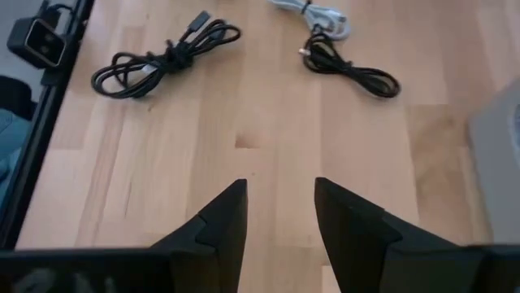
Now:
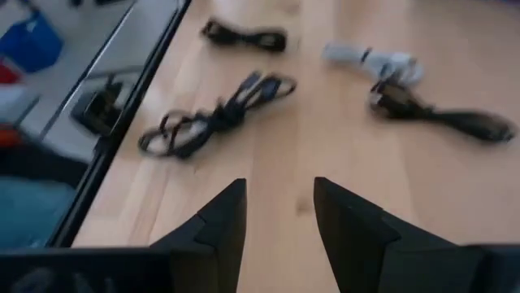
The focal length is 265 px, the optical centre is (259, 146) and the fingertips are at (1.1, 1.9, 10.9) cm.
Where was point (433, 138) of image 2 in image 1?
[346, 90]
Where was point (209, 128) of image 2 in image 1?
[160, 71]
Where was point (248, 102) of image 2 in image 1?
[196, 45]
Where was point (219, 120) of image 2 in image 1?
[169, 63]
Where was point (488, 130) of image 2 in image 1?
[382, 88]
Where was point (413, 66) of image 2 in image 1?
[343, 24]
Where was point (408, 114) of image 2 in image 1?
[329, 70]
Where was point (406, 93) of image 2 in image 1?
[332, 49]
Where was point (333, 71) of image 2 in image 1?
[277, 14]
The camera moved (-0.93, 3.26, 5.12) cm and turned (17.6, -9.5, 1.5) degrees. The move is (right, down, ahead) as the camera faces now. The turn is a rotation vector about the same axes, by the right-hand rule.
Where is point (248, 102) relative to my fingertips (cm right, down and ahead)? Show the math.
Same point in image 1: (196, 45)
Lens distortion: small
Without the rotation = (196, 45) rotated by (-17.6, 9.5, -1.5) degrees = (242, 133)
Disparity in y = 133 - 102 = 31 px
Pixels from centre = 133 - 146 = -13 px
Depth = (focal length * move down - pixels from centre * move ahead) / disparity = (265 * 3.26 - (-13) * 5.12) / 31 = (863.9 - (-66.56)) / 31 = 930.46 / 31 = 30.0 cm
Right of the camera = (x - centre x) * depth / focal length = (248 - 259) * 30.0 / 265 = -1.2 cm
Down from the camera = (y - centre y) * depth / focal length = (102 - 146) * 30.0 / 265 = -5.0 cm
From the fingertips = (right, down, depth) - fingertips = (-1.2, -5.0, 30.0) - (1.1, 1.9, 10.9) = (-2.3, -6.9, 19.1) cm
Between the fingers? no
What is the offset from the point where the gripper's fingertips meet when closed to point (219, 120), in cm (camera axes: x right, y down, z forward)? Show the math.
Same point in image 1: (169, 63)
Lens distortion: small
Without the rotation = (169, 63) rotated by (-17.6, 9.5, -1.5) degrees = (218, 150)
Disparity in y = 150 - 120 = 30 px
Pixels from centre = 150 - 146 = 4 px
Depth = (focal length * move down - pixels from centre * move ahead) / disparity = (265 * 3.26 - 4 * 5.12) / 30 = (863.9 - 20.48) / 30 = 843.42 / 30 = 28.1 cm
Right of the camera = (x - centre x) * depth / focal length = (219 - 259) * 28.1 / 265 = -4.2 cm
Down from the camera = (y - centre y) * depth / focal length = (120 - 146) * 28.1 / 265 = -2.8 cm
From the fingertips = (right, down, depth) - fingertips = (-4.2, -2.8, 28.1) - (1.1, 1.9, 10.9) = (-5.3, -4.7, 17.2) cm
Between the fingers? no
